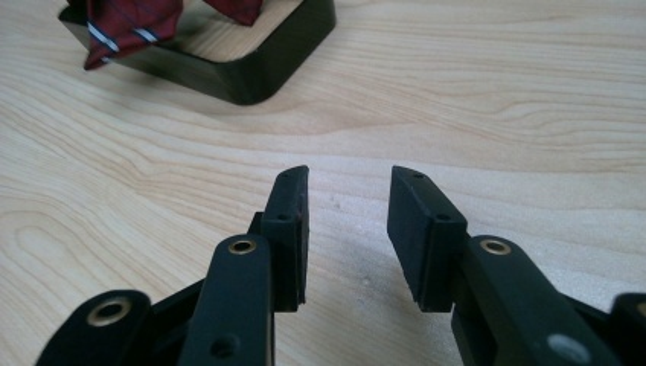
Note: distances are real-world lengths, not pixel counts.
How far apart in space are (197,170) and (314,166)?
62mm

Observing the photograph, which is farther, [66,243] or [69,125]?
[69,125]

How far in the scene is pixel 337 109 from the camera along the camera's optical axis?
173 mm

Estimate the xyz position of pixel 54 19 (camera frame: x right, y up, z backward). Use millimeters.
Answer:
(-262, 160, -321)

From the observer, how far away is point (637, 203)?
0.117 metres

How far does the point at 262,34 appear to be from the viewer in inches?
8.31

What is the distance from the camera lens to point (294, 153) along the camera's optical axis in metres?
0.162

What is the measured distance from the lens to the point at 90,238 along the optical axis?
0.159m

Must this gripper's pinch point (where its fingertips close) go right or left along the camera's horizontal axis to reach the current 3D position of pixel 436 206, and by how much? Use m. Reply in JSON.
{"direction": "right", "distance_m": 0.018}

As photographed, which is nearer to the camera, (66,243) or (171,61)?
(66,243)

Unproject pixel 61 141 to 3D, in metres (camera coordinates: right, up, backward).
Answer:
(-0.165, 0.026, -0.208)

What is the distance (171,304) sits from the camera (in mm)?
63

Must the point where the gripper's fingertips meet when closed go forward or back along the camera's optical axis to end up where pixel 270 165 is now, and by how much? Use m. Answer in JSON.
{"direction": "forward", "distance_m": 0.048}

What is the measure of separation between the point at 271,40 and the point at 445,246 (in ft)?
0.458

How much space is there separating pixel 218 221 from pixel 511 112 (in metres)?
0.141

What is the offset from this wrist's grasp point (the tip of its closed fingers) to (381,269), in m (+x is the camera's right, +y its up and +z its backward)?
(0.013, -0.025, -0.010)

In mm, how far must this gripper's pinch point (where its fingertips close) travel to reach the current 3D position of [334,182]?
36

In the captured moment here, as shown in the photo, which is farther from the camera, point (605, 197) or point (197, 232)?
point (197, 232)

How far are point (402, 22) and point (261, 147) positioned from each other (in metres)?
0.119

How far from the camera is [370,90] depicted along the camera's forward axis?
0.175 m

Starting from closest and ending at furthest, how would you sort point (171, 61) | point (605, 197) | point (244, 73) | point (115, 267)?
point (605, 197)
point (115, 267)
point (244, 73)
point (171, 61)

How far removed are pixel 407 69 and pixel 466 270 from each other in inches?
5.40

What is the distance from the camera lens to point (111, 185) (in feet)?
0.577

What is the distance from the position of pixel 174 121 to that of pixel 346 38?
11.5cm

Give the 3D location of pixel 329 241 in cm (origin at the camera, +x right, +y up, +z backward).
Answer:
(0.3, -2.4, -13.3)

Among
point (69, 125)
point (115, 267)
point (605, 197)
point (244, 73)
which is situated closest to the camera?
point (605, 197)

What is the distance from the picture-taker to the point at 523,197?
0.126 m
